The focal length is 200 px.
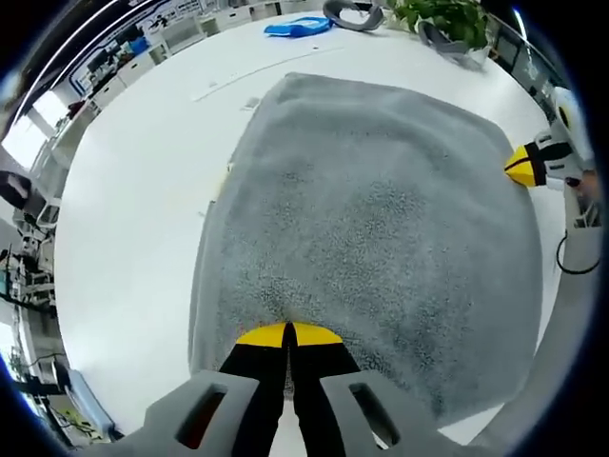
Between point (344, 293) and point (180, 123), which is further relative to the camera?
point (180, 123)

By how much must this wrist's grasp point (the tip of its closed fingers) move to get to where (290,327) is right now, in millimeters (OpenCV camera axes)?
(-1, 0, -25)

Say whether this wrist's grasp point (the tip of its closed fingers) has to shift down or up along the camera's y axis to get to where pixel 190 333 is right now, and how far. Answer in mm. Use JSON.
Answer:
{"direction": "down", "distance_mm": 26}

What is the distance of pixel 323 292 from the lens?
0.388 feet

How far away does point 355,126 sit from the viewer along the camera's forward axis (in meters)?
0.17

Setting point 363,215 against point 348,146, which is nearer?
point 363,215

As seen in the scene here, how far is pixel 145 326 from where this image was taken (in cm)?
12.7

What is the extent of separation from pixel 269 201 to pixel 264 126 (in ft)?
0.29

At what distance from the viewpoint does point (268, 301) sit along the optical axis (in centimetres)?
11.7

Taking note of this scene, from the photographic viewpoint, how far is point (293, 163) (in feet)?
0.50

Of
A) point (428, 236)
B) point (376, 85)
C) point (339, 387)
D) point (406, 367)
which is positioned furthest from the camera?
point (376, 85)

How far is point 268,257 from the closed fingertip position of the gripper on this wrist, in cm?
3.7

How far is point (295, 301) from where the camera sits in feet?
0.38

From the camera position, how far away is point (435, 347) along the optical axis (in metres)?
0.10

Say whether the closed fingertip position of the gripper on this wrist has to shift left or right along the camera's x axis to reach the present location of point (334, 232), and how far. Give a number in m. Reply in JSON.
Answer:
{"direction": "right", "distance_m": 0.027}

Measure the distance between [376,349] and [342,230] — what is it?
0.08m

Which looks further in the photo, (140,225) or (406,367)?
(140,225)

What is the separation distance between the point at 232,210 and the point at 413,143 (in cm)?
17.0

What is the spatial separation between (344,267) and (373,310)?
1.32 inches

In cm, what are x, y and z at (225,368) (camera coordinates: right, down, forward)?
(-2.8, 5.3, 6.2)

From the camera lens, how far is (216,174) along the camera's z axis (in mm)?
168

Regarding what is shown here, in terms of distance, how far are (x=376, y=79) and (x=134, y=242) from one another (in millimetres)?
358

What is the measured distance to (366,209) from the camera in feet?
0.44

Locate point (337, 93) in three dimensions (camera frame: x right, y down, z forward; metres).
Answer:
(0.046, -0.156, 0.187)

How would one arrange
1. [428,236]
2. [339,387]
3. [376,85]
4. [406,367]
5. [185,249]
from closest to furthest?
[339,387]
[406,367]
[428,236]
[185,249]
[376,85]

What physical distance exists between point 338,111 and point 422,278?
6.61 inches

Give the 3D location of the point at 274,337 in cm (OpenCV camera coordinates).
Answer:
(-1.1, 5.0, 8.6)
